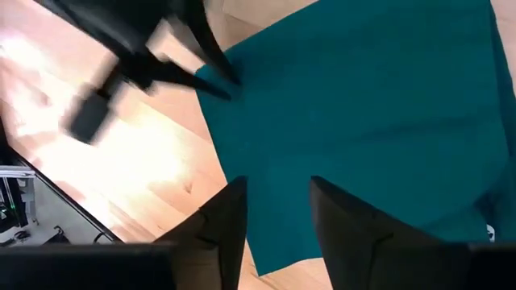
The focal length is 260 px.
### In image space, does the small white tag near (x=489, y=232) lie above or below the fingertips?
below

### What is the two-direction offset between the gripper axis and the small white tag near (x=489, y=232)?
170 mm right, then 79 mm down

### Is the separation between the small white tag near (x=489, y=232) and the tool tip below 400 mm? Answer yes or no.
yes

